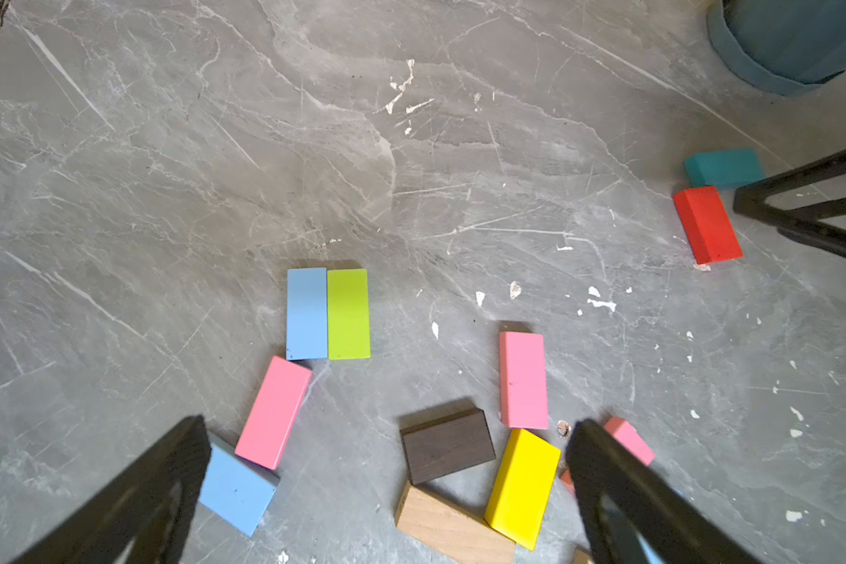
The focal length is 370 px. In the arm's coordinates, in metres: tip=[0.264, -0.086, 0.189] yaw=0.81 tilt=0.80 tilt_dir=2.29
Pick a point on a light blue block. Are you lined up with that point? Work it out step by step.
Light blue block: pixel (240, 484)
Going straight down, the gripper lands at: (359, 390)
Error right in the picture ~ -0.075 m
Error up in the picture ~ -0.050 m
Picture right, in the arm's axes = (cos(yaw), sin(yaw)) = (cos(0.81), sin(0.81)) = (0.689, 0.724)
Picture up, in the arm's axes = (-sin(yaw), cos(yaw)) = (-0.724, 0.689)
Move = error right * picture right + error up * picture up = -0.075 * (0.689, 0.724) + (-0.050) * (-0.724, 0.689) = (-0.015, -0.089) m
New position = tip + move = (0.264, -0.086) + (-0.015, -0.089) = (0.249, -0.175) m
Distance to move = sqrt((-0.015)**2 + (-0.089)**2) = 0.090 m
Lined up (within 0.02 m)? 0.090 >= 0.02, so no
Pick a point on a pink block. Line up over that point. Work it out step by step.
Pink block: pixel (265, 434)
Going straight down, the gripper lands at: (359, 390)
Error right in the picture ~ -0.062 m
Error up in the picture ~ -0.023 m
Picture right, in the arm's axes = (cos(yaw), sin(yaw)) = (cos(0.81), sin(0.81)) = (0.689, 0.724)
Picture up, in the arm's axes = (-sin(yaw), cos(yaw)) = (-0.724, 0.689)
Move = error right * picture right + error up * picture up = -0.062 * (0.689, 0.724) + (-0.023) * (-0.724, 0.689) = (-0.026, -0.061) m
New position = tip + move = (0.264, -0.086) + (-0.026, -0.061) = (0.238, -0.147) m
Distance to move = sqrt((-0.026)**2 + (-0.061)**2) = 0.066 m
Lined up to begin with (within 0.02 m)? 0.066 >= 0.02, so no
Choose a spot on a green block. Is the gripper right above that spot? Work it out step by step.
Green block: pixel (346, 282)
Going straight down, the gripper lands at: (359, 390)
Error right in the picture ~ -0.011 m
Error up in the picture ~ 0.071 m
Picture right, in the arm's axes = (cos(yaw), sin(yaw)) = (cos(0.81), sin(0.81)) = (0.689, 0.724)
Picture up, in the arm's axes = (-sin(yaw), cos(yaw)) = (-0.724, 0.689)
Move = error right * picture right + error up * picture up = -0.011 * (0.689, 0.724) + 0.071 * (-0.724, 0.689) = (-0.059, 0.041) m
New position = tip + move = (0.264, -0.086) + (-0.059, 0.041) = (0.205, -0.045) m
Distance to move = sqrt((-0.059)**2 + 0.041**2) = 0.072 m
Lined up (within 0.02 m)? 0.072 >= 0.02, so no
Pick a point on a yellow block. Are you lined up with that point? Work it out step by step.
Yellow block: pixel (516, 500)
Going straight down, the gripper lands at: (359, 390)
Error right in the picture ~ 0.103 m
Error up in the picture ~ -0.063 m
Picture right, in the arm's axes = (cos(yaw), sin(yaw)) = (cos(0.81), sin(0.81)) = (0.689, 0.724)
Picture up, in the arm's axes = (-sin(yaw), cos(yaw)) = (-0.724, 0.689)
Move = error right * picture right + error up * picture up = 0.103 * (0.689, 0.724) + (-0.063) * (-0.724, 0.689) = (0.117, 0.031) m
New position = tip + move = (0.264, -0.086) + (0.117, 0.031) = (0.381, -0.055) m
Distance to move = sqrt(0.117**2 + 0.031**2) = 0.121 m
Lined up (within 0.02 m)? 0.121 >= 0.02, so no
